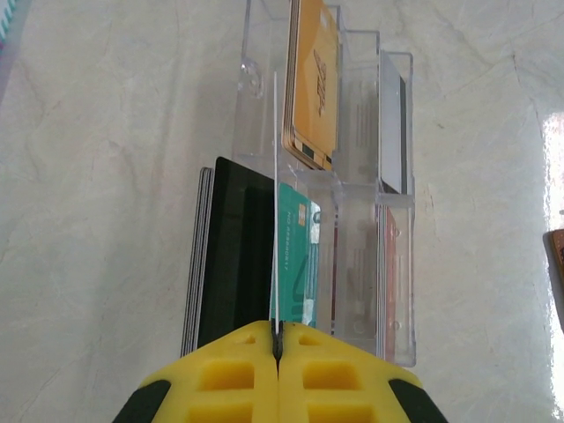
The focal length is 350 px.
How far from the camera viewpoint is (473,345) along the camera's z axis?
8.56 inches

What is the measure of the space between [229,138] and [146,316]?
14.7cm

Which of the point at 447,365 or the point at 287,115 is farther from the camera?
the point at 447,365

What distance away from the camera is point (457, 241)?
231mm

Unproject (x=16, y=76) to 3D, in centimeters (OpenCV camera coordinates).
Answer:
(-23.8, -12.5, 31.3)

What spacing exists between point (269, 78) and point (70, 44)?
7.54 inches

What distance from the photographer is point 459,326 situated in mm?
221

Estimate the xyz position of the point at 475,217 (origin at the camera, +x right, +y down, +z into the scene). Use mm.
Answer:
(134, 3, 233)

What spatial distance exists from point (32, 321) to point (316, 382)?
0.280 meters

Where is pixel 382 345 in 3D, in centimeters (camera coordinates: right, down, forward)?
(6.8, 8.5, 22.2)

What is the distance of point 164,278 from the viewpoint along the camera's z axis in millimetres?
255

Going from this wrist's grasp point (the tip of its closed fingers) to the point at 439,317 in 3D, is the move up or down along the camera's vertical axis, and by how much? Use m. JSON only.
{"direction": "down", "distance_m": 0.033}

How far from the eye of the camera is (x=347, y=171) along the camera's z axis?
0.818ft

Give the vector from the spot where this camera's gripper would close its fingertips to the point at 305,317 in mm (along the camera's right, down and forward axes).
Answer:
(13, 18, 81)

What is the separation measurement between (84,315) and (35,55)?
0.241 metres

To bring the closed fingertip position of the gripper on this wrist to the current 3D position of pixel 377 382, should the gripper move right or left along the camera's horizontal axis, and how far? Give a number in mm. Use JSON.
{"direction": "right", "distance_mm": 17}

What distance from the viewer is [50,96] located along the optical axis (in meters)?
0.303

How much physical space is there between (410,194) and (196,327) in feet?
0.563

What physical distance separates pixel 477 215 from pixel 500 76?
106mm

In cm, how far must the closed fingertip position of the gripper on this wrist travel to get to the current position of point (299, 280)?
7.6

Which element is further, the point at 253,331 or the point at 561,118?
the point at 561,118

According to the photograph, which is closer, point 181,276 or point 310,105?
point 310,105

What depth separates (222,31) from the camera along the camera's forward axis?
0.291 m

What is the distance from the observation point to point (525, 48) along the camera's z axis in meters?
0.251

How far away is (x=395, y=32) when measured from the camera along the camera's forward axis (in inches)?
10.55

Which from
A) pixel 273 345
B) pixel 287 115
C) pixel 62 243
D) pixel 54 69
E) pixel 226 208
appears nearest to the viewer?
pixel 273 345

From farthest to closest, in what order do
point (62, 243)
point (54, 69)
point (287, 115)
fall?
point (54, 69) → point (62, 243) → point (287, 115)
